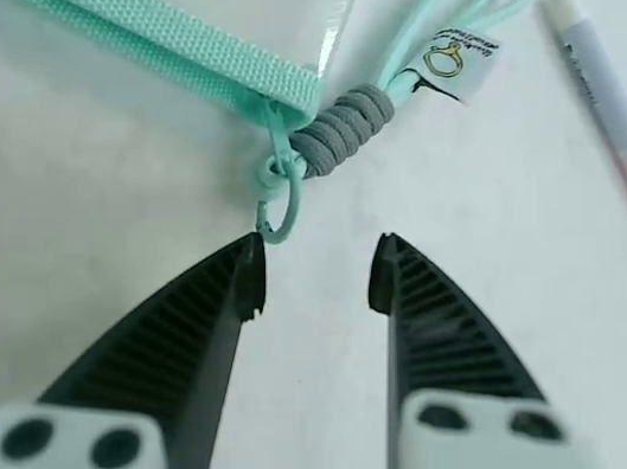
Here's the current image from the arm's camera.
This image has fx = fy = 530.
> Quick check: width of the grey coiled wrap (mm)? Leave out the unit.
16
> Estimate the camera's range to the small tag. Report lengths in mm. Leave out the unit.
187
